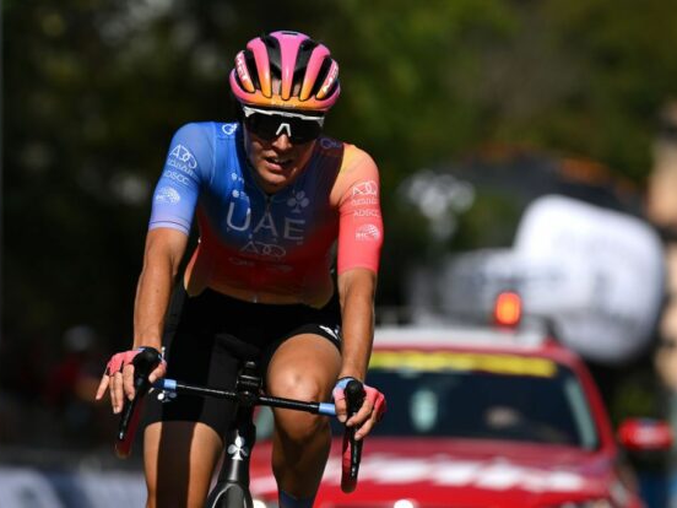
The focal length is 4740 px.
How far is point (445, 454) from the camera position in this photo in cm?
2066

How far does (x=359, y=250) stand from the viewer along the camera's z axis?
1471 cm

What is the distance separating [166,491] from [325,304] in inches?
49.3

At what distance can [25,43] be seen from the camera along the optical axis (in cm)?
6311

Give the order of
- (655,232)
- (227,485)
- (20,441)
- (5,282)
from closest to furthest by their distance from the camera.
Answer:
(227,485), (20,441), (5,282), (655,232)

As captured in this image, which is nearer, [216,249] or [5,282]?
[216,249]

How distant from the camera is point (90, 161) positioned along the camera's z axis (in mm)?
64676

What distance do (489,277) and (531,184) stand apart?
5.12 meters

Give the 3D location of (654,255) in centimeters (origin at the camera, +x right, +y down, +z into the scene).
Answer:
(518, 3, 7777)

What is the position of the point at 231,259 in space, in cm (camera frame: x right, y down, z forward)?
(-35, 2, 1533)

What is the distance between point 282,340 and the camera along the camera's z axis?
50.1ft

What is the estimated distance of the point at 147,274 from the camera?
14.2 m

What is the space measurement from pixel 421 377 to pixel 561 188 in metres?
55.2

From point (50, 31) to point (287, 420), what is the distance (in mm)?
49157

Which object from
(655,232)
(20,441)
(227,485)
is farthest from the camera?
(655,232)

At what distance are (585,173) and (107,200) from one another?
15556mm

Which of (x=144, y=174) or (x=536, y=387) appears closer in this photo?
(x=536, y=387)

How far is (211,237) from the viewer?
1534 centimetres

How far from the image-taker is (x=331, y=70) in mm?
14648

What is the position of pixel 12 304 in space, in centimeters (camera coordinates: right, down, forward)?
(-469, 73, 6823)

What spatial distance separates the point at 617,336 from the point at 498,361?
2137 inches

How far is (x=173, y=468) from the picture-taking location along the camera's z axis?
14.5 meters

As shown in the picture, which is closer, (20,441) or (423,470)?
(423,470)
